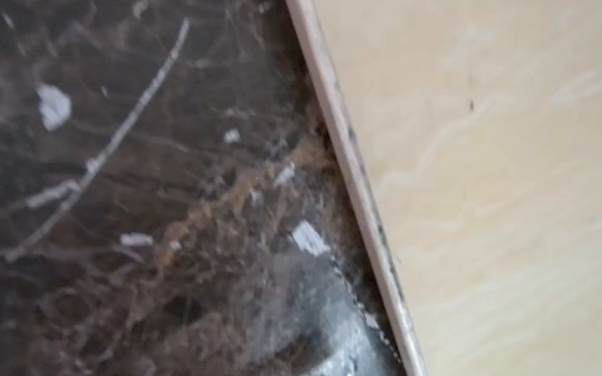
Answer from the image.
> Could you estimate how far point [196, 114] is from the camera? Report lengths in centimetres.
10.6 cm
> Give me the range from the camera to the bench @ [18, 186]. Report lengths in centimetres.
9.5 cm
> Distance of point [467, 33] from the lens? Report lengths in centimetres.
11.0 cm
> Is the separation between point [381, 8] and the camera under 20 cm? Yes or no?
yes
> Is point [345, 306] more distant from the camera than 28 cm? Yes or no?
no
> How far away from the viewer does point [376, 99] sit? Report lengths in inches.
4.1 in
